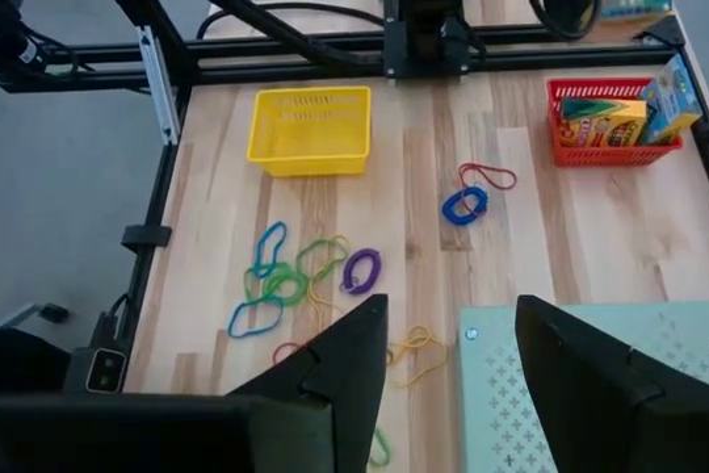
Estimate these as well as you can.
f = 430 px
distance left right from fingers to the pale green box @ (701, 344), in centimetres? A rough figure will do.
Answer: right 22
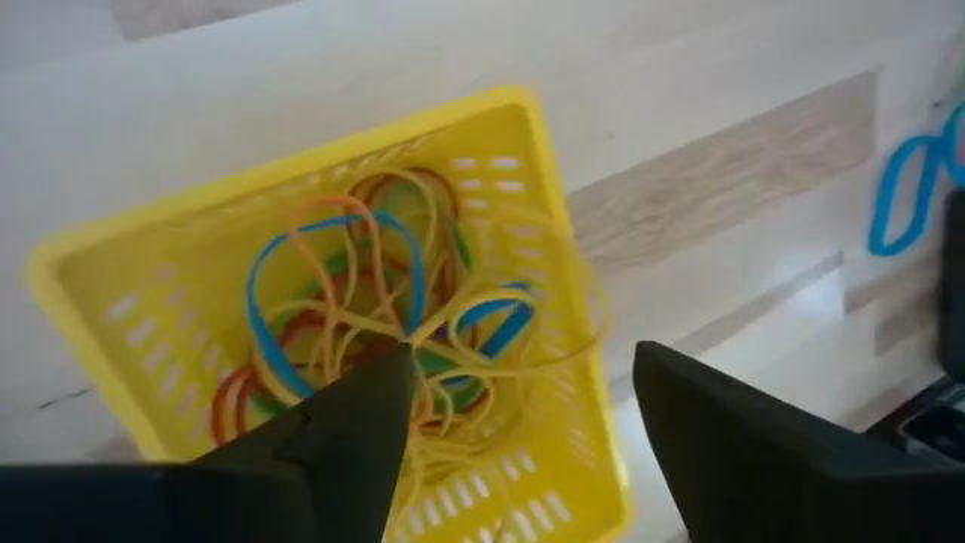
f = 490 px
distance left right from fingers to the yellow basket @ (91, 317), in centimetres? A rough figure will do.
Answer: left 9
